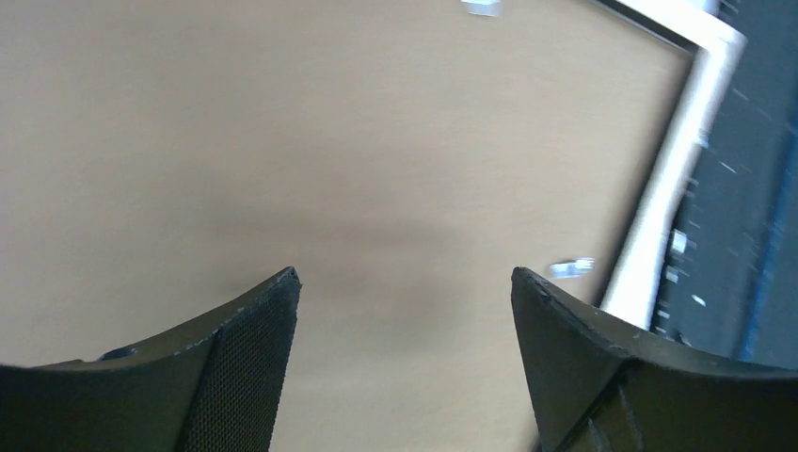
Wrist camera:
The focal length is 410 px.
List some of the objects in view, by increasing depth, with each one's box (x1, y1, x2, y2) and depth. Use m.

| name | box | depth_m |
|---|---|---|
| small silver metal piece | [550, 257, 595, 279] | 0.219 |
| white frame | [600, 0, 745, 330] | 0.229 |

